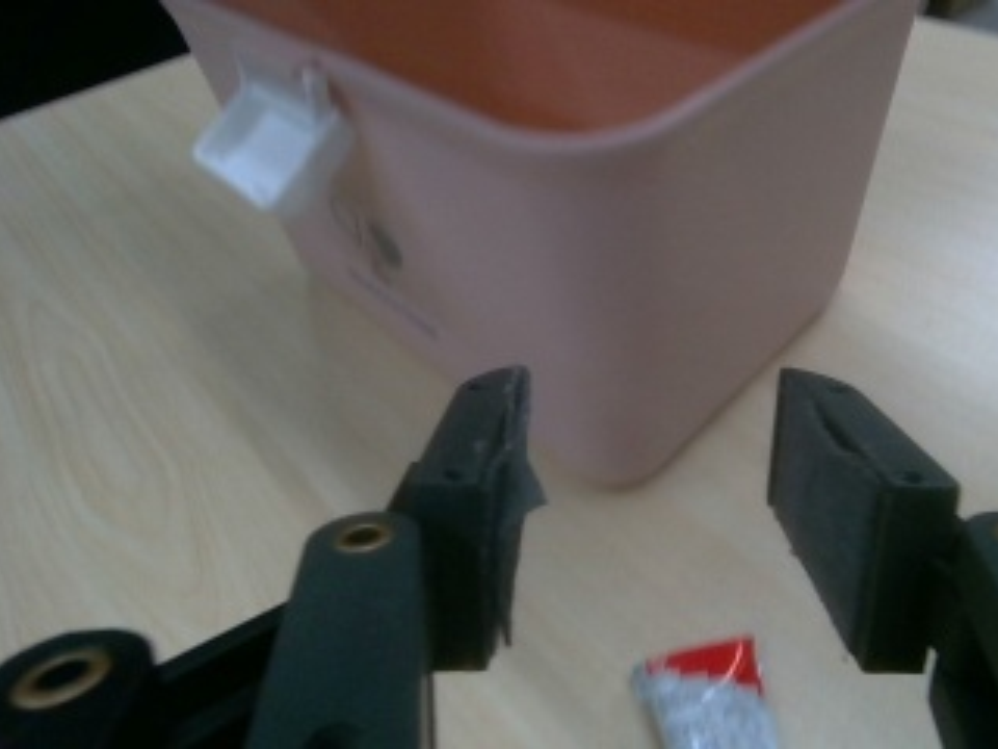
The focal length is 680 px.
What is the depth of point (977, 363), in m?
0.252
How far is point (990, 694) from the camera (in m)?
0.064
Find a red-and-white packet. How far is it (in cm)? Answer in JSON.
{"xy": [703, 700], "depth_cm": 16.9}
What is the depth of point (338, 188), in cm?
21.9
